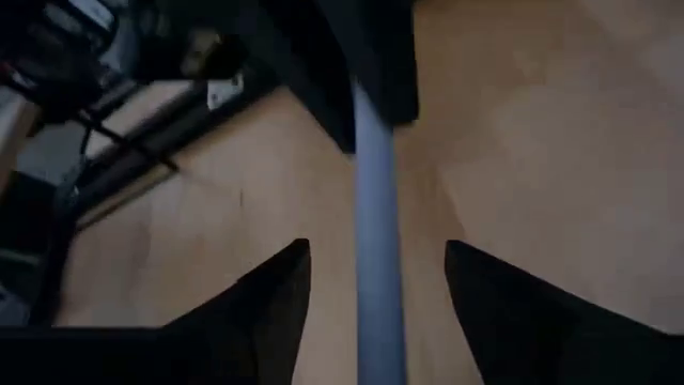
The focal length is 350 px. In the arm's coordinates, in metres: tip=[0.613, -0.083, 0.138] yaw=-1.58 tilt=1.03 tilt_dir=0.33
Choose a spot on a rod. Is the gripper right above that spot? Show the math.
Rod: pixel (373, 214)
Where the gripper would land: (462, 330)
Error right in the picture ≈ 0.010 m (as if seen from straight overhead; perspective puts the point's pixel left of the landing spot)
Error up in the picture ≈ 0.000 m
Picture right, in the arm's axes = (cos(yaw), sin(yaw)) = (cos(-1.58), sin(-1.58)) = (-0.009, -1.000)
Picture up, in the arm's axes = (-sin(yaw), cos(yaw)) = (1.000, -0.009)
Move = error right * picture right + error up * picture up = 0.010 * (-0.009, -1.000) + 0.000 * (1.000, -0.009) = (0.000, -0.010) m
Goal = tip + move = (0.613, -0.083) + (0.000, -0.010) = (0.613, -0.093) m
Length of the move = sqrt(0.000^2 + (-0.010)^2) = 0.010 m
Lined up (within 0.02 m)? 0.010 < 0.02, so yes
